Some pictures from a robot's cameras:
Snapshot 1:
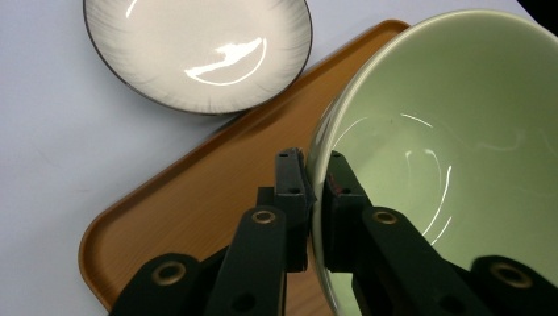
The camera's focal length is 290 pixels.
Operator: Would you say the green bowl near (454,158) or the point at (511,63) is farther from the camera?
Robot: the green bowl near (454,158)
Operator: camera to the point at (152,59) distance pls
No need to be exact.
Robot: 24 centimeters
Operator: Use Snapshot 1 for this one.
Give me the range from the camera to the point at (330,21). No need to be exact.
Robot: 30 centimeters
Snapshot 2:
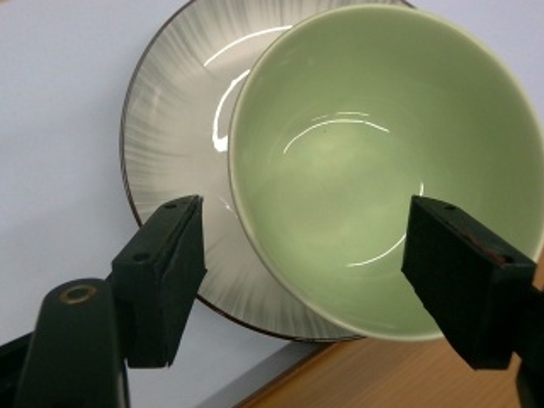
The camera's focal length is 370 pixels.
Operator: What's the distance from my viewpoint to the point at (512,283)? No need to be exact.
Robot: 7 centimeters
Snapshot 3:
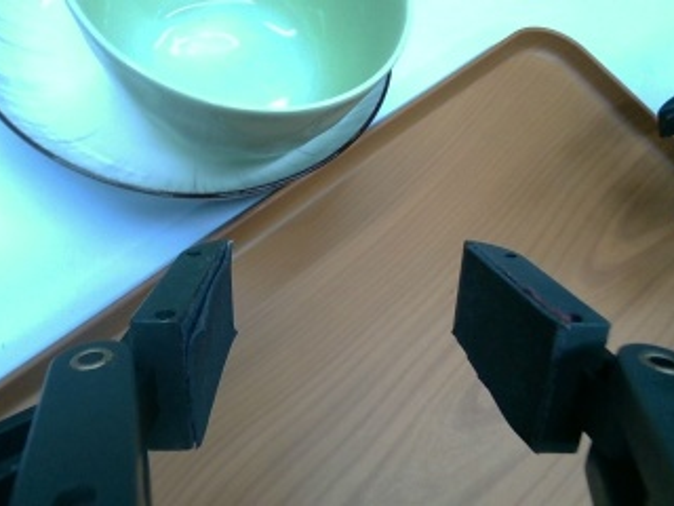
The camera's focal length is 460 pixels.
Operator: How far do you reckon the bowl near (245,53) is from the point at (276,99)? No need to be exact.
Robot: 3 centimeters
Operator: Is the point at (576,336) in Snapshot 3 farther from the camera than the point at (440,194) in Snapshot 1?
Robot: no
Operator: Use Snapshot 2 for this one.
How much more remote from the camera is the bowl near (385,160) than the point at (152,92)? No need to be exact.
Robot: 3 centimeters
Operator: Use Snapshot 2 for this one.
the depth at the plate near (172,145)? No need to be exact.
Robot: 18 centimeters
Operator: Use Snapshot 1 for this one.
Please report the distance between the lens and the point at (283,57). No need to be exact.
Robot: 26 centimeters
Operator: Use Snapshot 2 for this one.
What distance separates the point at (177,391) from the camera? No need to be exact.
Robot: 17 centimeters
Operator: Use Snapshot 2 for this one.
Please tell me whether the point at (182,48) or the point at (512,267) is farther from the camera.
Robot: the point at (182,48)
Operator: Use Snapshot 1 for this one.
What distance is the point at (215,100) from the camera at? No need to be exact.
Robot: 24 centimeters
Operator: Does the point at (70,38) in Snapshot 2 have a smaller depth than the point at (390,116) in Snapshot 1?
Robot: no
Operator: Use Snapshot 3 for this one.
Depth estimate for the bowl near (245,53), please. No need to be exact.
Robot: 22 centimeters
